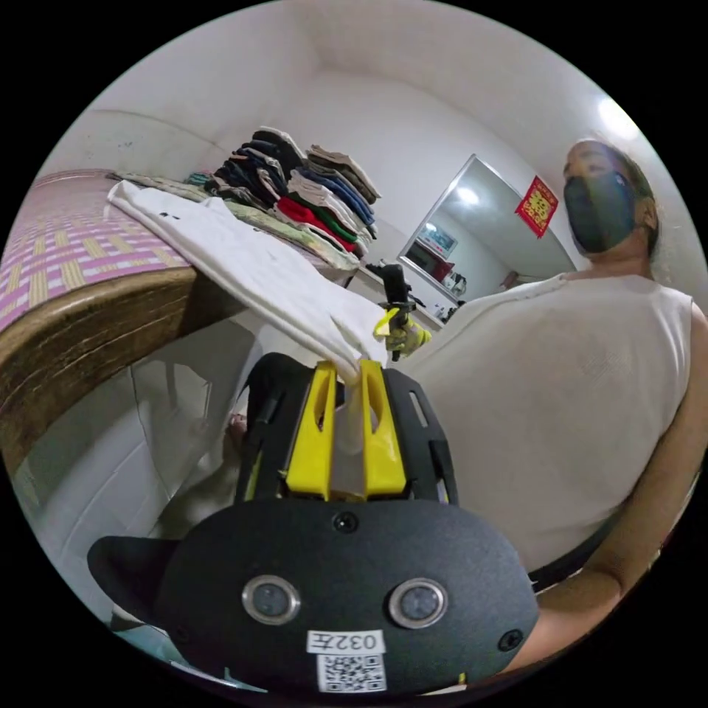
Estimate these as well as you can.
> What's the z-distance of the point at (240,214) from the camera?
It's 54.7 cm away.
> Depth-wise, which is further back, the point at (289,451) or the point at (290,526)?
Farther: the point at (289,451)
> If you measured straight from the point at (240,214) to the point at (430,293) with a ruler, what would you get?
I get 148.7 cm.
> How far off is the point at (188,294) from the point at (402,257)?
roughly 171.5 cm
> Camera distance of the point at (430,293)?
It's roughly 162.3 cm from the lens.
